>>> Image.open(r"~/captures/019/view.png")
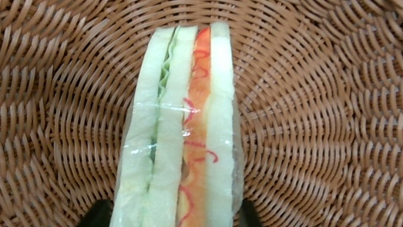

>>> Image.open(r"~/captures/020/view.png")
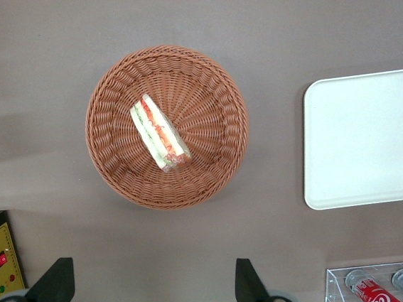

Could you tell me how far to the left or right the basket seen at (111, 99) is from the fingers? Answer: Relative to the jaws, the side-to-side position of the basket seen at (111, 99) is 0.107 meters to the left.
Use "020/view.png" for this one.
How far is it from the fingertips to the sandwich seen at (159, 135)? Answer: The straight-line distance between the gripper tips and the sandwich seen at (159, 135) is 0.311 meters.
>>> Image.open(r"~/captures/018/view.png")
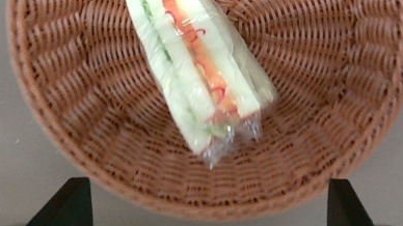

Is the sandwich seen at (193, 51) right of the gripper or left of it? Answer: For alignment with the sandwich seen at (193, 51), the direction of travel is left.
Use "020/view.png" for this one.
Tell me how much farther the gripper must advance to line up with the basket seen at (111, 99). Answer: Depth-wise, along the approach, the basket seen at (111, 99) lies in front of the fingers by 0.374 meters.
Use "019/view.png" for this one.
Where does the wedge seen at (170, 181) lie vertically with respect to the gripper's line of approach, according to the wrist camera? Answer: The vertical component of the wedge seen at (170, 181)'s offset from the gripper axis, in the wrist image, is 0.032 meters up.
